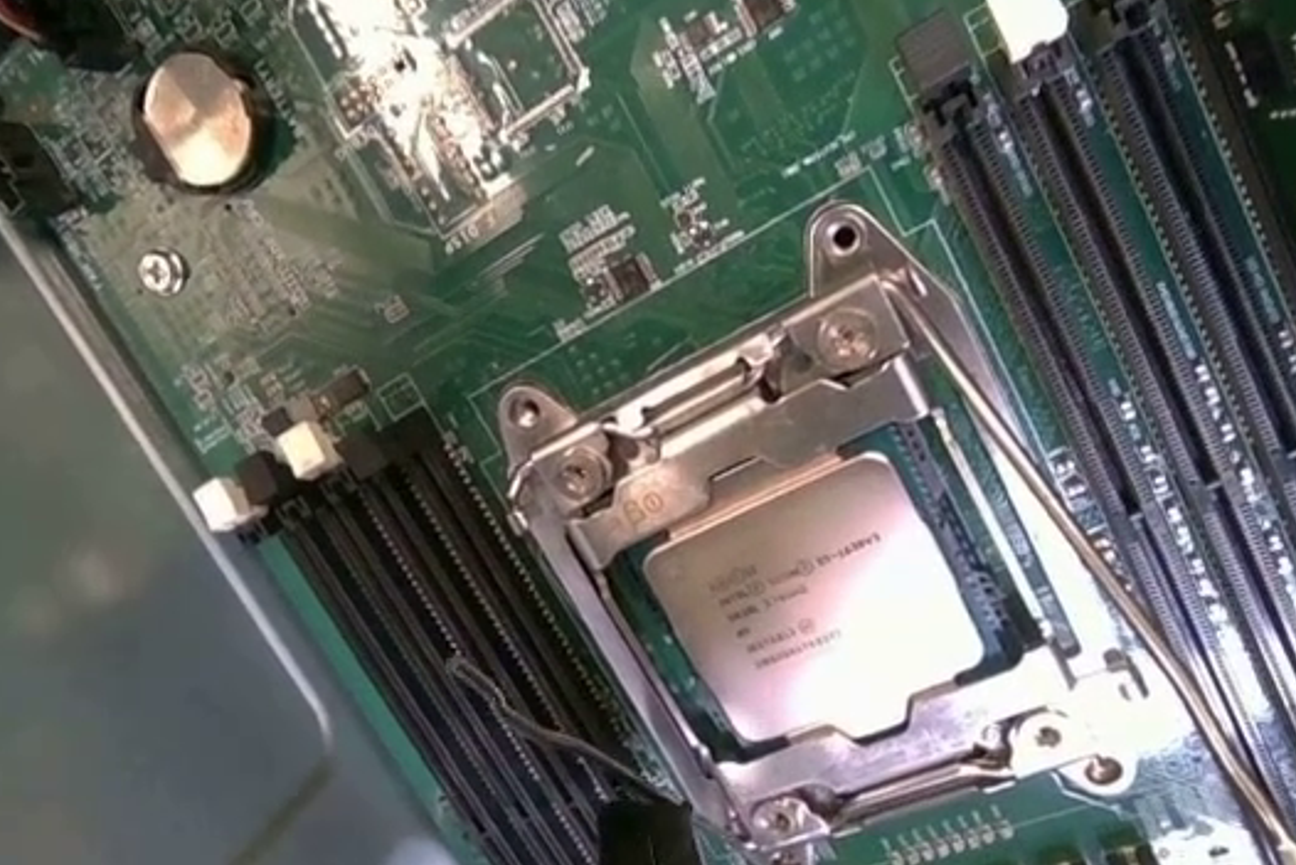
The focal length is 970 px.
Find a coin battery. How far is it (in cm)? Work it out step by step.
Pixel: (198, 121)
Opposite edges: (167, 60), (238, 176)
Size in the image = √((238 - 167)² + (176 - 60)²) = 136 px
Real size ≈ 2.1 cm
Distance = focal length × real size / size in the image = 970 × 2.1 / 136 = 15.0 cm
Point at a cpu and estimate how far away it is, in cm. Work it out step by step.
Pixel: (809, 600)
Opposite edges: (701, 674), (937, 547)
Size in the image = √((937 - 701)² + (674 - 547)²) = 268 px
Real size ≈ 4.3 cm
Distance = focal length × real size / size in the image = 970 × 4.3 / 268 = 15.6 cm
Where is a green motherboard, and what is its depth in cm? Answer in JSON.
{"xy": [723, 77], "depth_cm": 13.7}
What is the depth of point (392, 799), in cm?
19.4
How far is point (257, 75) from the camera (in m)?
0.155
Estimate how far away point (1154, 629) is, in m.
0.145
